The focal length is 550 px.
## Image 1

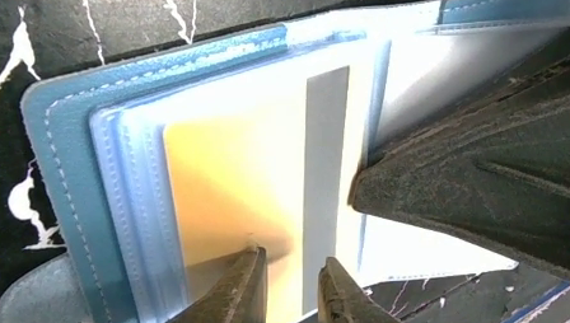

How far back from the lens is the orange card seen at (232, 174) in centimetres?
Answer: 13.6 centimetres
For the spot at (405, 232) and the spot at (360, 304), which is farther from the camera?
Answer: the spot at (405, 232)
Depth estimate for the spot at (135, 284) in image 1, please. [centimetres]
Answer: 13.7 centimetres
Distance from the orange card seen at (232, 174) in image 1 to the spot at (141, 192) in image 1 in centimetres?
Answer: 2.2 centimetres
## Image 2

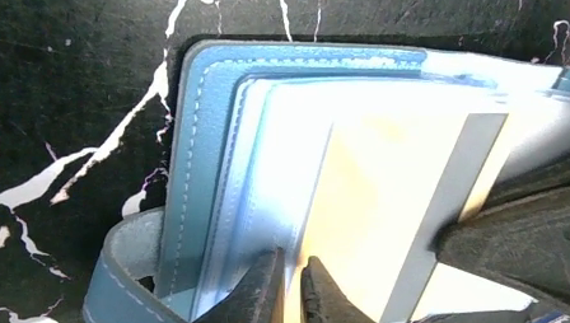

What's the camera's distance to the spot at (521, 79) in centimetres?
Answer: 14.8 centimetres
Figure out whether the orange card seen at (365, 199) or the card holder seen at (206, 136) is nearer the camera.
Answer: the card holder
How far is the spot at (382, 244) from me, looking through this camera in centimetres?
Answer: 16.2 centimetres
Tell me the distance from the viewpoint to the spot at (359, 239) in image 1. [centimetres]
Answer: 17.8 centimetres
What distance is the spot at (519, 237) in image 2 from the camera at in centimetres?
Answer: 15.3 centimetres
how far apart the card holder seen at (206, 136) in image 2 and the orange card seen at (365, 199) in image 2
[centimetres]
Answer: 5.1 centimetres
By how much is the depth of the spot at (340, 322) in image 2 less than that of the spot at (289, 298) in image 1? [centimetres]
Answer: 7.9 centimetres
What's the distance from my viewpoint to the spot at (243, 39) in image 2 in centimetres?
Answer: 11.0 centimetres
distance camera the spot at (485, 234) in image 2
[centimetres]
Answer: 15.6 centimetres
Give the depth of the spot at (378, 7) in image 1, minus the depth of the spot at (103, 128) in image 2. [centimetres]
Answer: 2.8 centimetres
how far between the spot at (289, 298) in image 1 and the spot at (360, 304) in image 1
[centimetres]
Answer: 7.3 centimetres
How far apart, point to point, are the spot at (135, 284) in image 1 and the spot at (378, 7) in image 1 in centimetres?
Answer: 9.1 centimetres
